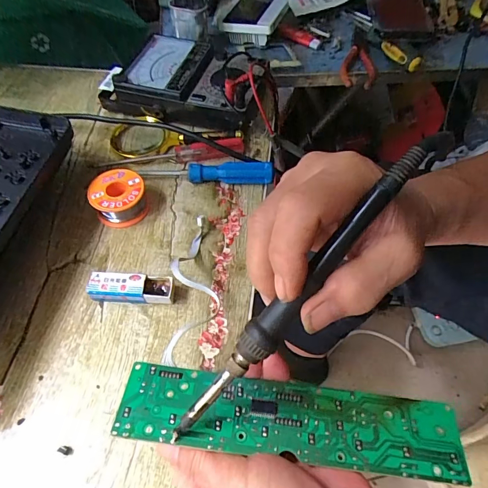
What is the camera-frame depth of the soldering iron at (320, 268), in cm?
19.7
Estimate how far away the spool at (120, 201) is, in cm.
38.3
